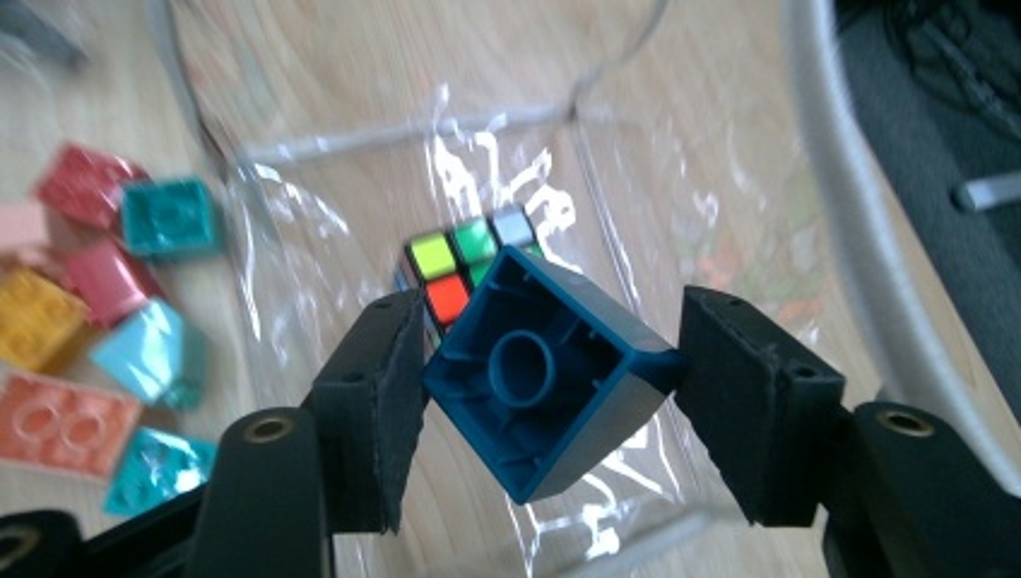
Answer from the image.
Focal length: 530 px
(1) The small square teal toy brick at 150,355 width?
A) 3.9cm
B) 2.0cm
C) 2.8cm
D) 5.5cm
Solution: A
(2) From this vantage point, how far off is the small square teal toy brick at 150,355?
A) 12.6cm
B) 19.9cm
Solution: B
